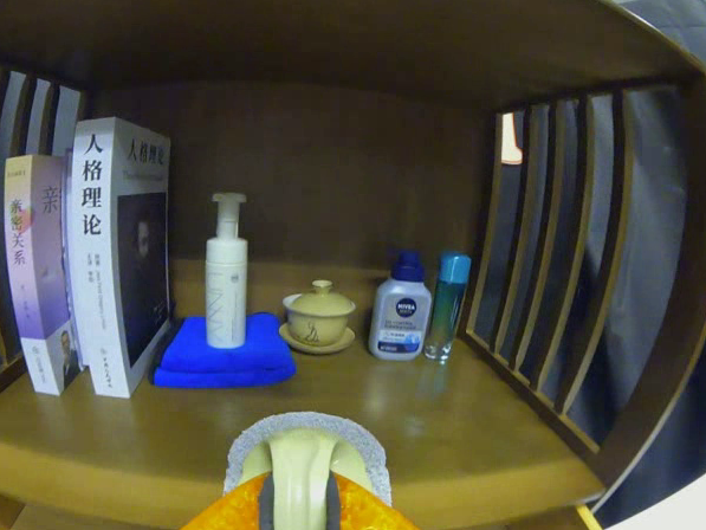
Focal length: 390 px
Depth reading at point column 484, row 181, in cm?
approximately 48.8cm
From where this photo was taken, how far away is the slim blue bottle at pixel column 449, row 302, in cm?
approximately 42.6cm
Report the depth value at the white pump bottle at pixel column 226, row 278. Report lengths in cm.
approximately 36.8cm
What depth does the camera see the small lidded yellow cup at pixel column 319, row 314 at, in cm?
approximately 39.6cm
